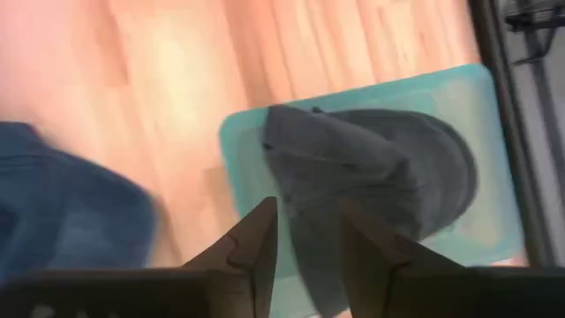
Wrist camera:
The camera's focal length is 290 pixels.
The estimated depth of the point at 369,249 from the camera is 73 mm.
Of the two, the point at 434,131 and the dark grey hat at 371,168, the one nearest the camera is the dark grey hat at 371,168.
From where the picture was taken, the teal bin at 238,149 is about 266 mm away.
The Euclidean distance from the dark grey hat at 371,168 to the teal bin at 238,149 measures 119 mm.
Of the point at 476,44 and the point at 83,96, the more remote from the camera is the point at 476,44.
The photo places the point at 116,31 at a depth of 292 mm.
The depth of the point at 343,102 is 278 mm.
